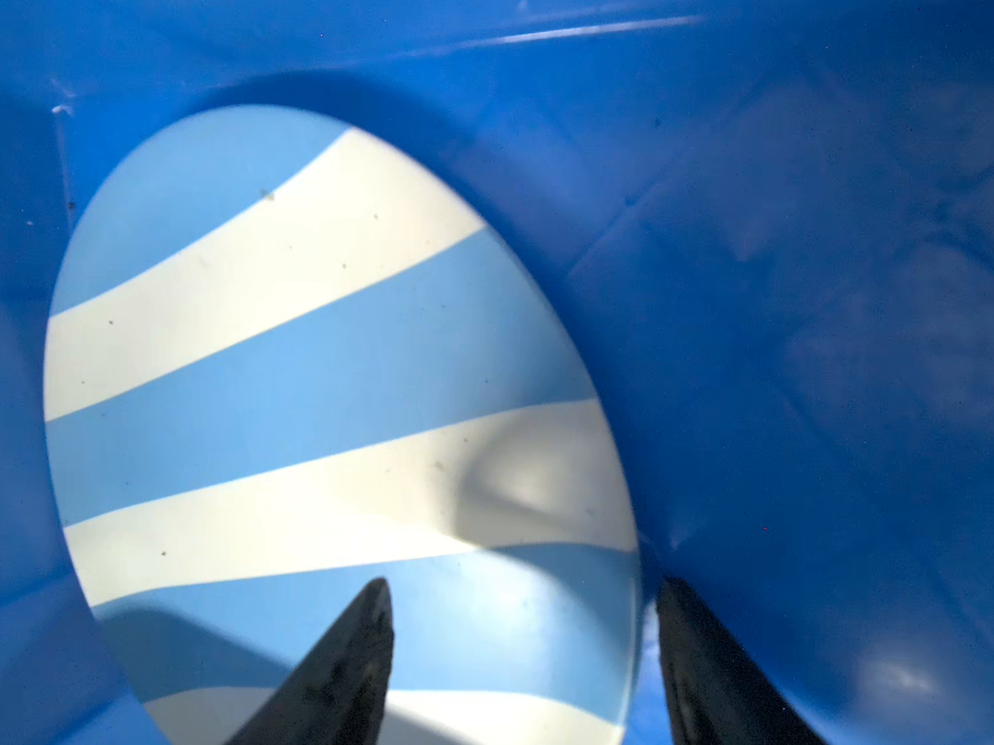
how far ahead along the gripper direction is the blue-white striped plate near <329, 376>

3.4 cm.

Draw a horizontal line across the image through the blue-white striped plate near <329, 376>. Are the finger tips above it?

Nope.

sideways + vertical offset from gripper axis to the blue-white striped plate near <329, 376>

4.7 cm left / 3.3 cm up.

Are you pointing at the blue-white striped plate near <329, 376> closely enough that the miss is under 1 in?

Nope.

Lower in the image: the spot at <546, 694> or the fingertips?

The spot at <546, 694>.

